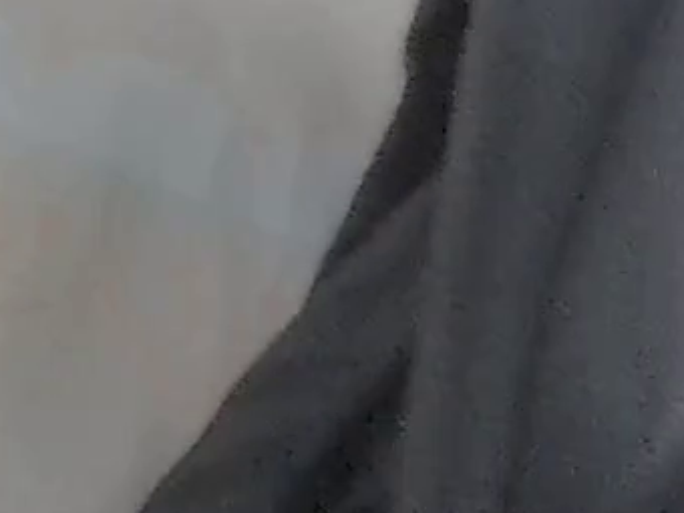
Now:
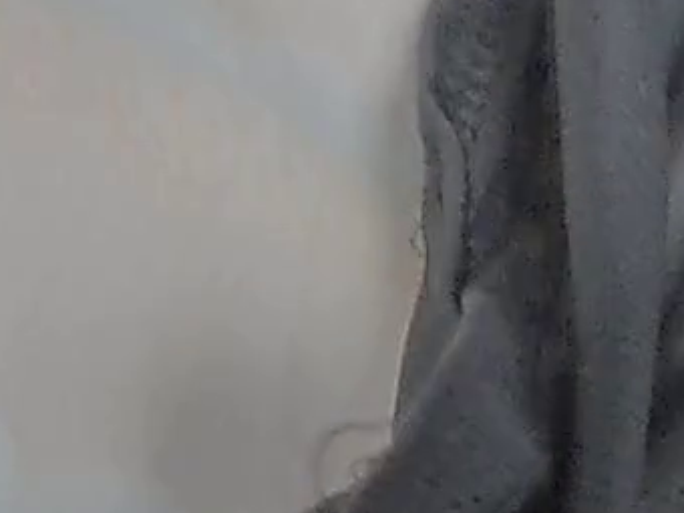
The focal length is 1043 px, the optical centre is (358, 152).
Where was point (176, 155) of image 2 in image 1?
out of view
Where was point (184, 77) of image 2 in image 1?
out of view
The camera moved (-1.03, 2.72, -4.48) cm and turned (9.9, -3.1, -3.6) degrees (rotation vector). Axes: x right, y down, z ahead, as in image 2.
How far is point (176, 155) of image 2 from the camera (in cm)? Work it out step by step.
Match in image 1: out of view, so can't triangulate
Depth by eye ≈ 15.7 cm
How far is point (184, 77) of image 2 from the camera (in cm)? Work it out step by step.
Match in image 1: out of view, so can't triangulate
Depth by eye ≈ 16.2 cm
